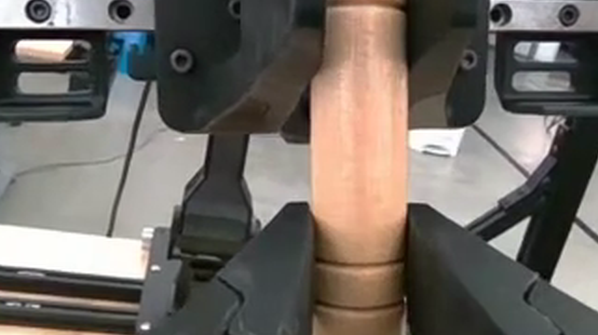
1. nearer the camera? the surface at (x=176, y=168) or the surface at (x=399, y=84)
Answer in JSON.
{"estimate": "surface at (x=399, y=84)"}
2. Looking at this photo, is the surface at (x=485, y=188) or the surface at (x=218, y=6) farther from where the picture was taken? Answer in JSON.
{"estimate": "surface at (x=485, y=188)"}
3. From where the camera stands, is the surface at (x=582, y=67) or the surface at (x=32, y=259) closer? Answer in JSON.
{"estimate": "surface at (x=582, y=67)"}
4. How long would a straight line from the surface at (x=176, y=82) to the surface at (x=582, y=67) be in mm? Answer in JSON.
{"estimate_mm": 122}
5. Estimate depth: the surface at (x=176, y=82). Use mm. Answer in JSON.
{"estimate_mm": 145}
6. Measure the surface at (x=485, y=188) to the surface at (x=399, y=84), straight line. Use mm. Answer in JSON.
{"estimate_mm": 3792}
